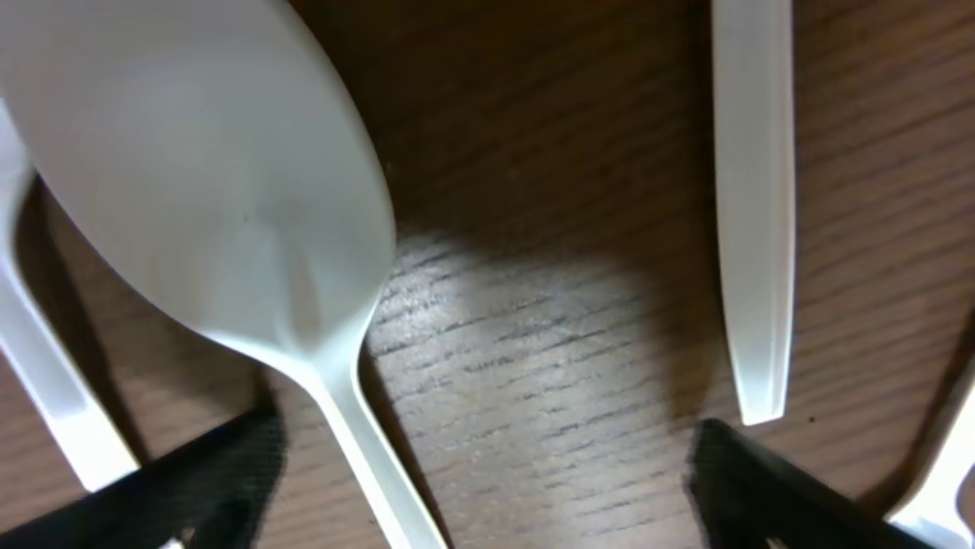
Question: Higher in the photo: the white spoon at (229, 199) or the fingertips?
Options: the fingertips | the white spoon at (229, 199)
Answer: the white spoon at (229, 199)

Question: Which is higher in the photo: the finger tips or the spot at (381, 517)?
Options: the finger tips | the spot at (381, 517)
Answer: the finger tips

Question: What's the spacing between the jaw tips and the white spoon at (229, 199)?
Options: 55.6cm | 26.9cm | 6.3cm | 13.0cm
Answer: 6.3cm

